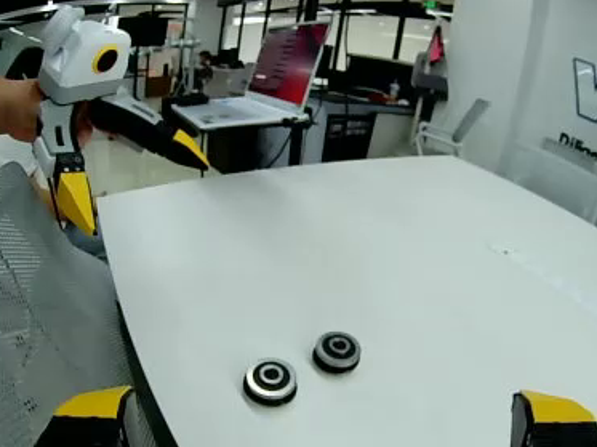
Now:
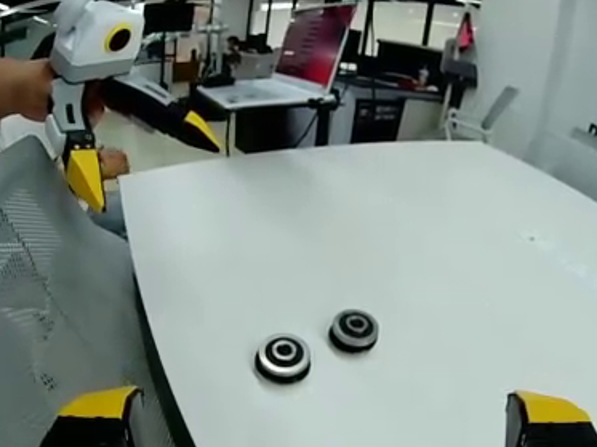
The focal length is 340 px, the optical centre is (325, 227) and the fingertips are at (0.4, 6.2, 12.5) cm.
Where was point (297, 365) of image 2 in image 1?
[284, 389]
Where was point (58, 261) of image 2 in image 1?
[42, 286]
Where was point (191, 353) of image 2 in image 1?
[179, 375]
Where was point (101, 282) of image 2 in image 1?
[84, 307]
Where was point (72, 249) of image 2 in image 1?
[55, 273]
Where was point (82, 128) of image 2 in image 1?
[71, 151]
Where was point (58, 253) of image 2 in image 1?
[42, 278]
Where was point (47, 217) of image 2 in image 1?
[30, 243]
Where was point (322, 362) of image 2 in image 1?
[307, 384]
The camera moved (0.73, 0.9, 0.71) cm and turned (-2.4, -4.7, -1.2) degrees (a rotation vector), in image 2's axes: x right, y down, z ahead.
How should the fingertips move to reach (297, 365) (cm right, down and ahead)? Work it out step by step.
Match in image 1: (284, 389)
Lens distortion: too large to triangulate
Estimated depth ≈ 25.1 cm
Right of the camera ≈ -2.2 cm
Down from the camera ≈ 10.9 cm
From the fingertips = (right, down, depth) - fingertips = (-2.2, 10.9, 25.1) - (0.4, 6.2, 12.5) = (-2.6, 4.7, 12.6) cm
Between the fingers? no
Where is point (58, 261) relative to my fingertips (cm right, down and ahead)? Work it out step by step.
Match in image 1: (42, 286)
Lens distortion: too large to triangulate
Estimated depth ≈ 21.5 cm
Right of the camera ≈ -21.9 cm
Down from the camera ≈ 2.8 cm
From the fingertips = (right, down, depth) - fingertips = (-21.9, 2.8, 21.5) - (0.4, 6.2, 12.5) = (-22.3, -3.4, 9.0) cm
Between the fingers? no
